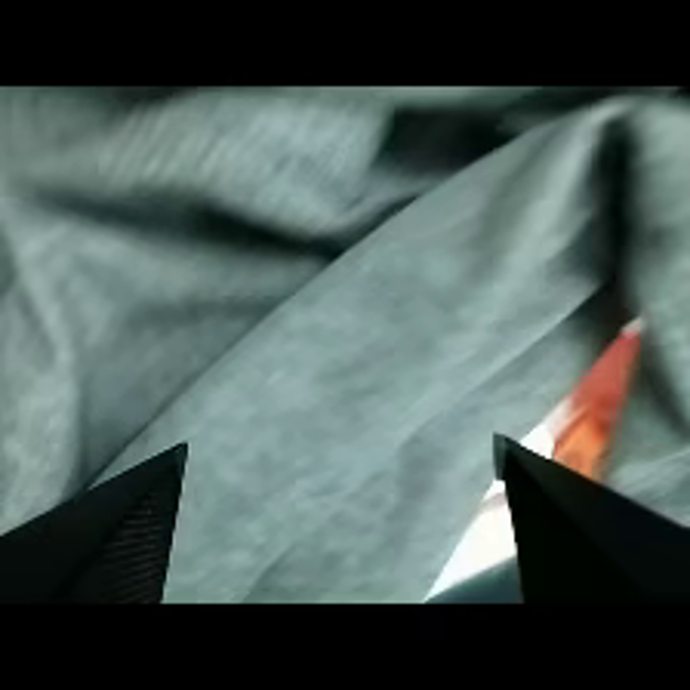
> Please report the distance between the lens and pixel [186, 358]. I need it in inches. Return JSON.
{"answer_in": 11.0}
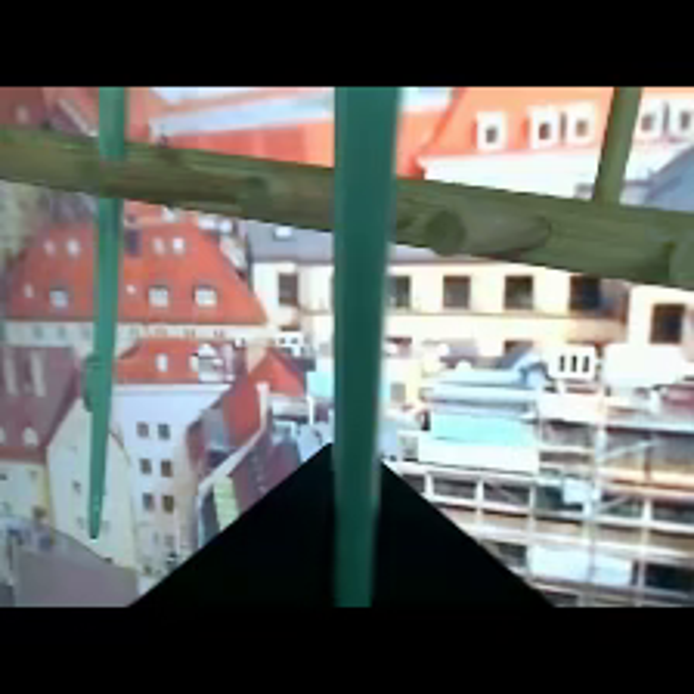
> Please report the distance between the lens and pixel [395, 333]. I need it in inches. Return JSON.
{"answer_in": 9.9}
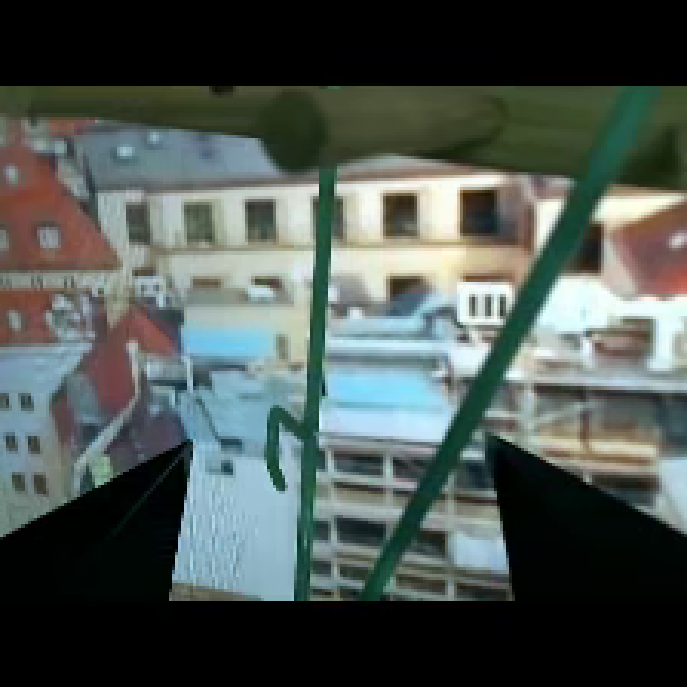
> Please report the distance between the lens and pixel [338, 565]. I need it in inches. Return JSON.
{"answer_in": 8.7}
